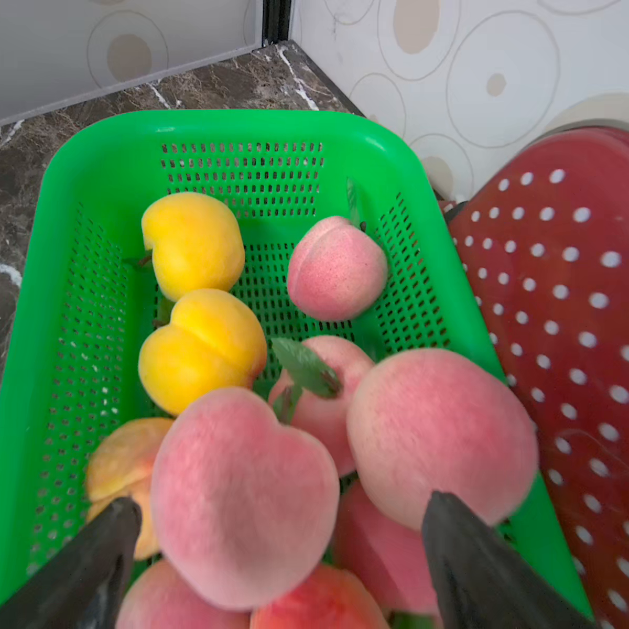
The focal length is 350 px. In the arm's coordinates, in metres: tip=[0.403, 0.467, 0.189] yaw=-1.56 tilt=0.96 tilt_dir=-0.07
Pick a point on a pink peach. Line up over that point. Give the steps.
Pink peach: at (245, 490)
Going straight down, the gripper lands at: (273, 513)
Error right in the image ≈ -0.010 m
Error up in the image ≈ 0.007 m
Image right, in the arm's axes = (cos(yaw), sin(yaw)) = (cos(-1.56), sin(-1.56)) = (0.011, -1.000)
Image up, in the arm's axes = (-sin(yaw), cos(yaw)) = (1.000, 0.011)
Move = error right · image right + error up · image up = -0.010 · (0.011, -1.000) + 0.007 · (1.000, 0.011) = (0.007, 0.010) m
New position = tip + move = (0.403, 0.467) + (0.007, 0.010) = (0.410, 0.477) m
Length of the move = √(0.007² + 0.010²) = 0.012 m
Lined up before the move (within 0.02 m)? 0.012 < 0.02, so yes
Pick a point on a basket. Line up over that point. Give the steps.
Basket: at (218, 122)
Going straight down, the gripper lands at: (273, 513)
Error right in the image ≈ -0.043 m
Error up in the image ≈ 0.244 m
Image right, in the arm's axes = (cos(yaw), sin(yaw)) = (cos(-1.56), sin(-1.56)) = (0.011, -1.000)
Image up, in the arm's axes = (-sin(yaw), cos(yaw)) = (1.000, 0.011)
Move = error right · image right + error up · image up = -0.043 · (0.011, -1.000) + 0.244 · (1.000, 0.011) = (0.244, 0.046) m
New position = tip + move = (0.403, 0.467) + (0.244, 0.046) = (0.647, 0.513) m
Length of the move = √(0.244² + 0.046²) = 0.248 m
Lined up before the move (within 0.02 m)? 0.248 ≥ 0.02, so no
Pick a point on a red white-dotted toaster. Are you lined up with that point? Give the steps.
Red white-dotted toaster: at (627, 353)
Going straight down, the gripper lands at: (273, 513)
Error right in the image ≈ 0.145 m
Error up in the image ≈ 0.055 m
Image right, in the arm's axes = (cos(yaw), sin(yaw)) = (cos(-1.56), sin(-1.56)) = (0.011, -1.000)
Image up, in the arm's axes = (-sin(yaw), cos(yaw)) = (1.000, 0.011)
Move = error right · image right + error up · image up = 0.145 · (0.011, -1.000) + 0.055 · (1.000, 0.011) = (0.057, -0.144) m
New position = tip + move = (0.403, 0.467) + (0.057, -0.144) = (0.460, 0.323) m
Length of the move = √(0.057² + (-0.144)²) = 0.155 m
Lined up (within 0.02 m)? 0.155 ≥ 0.02, so no
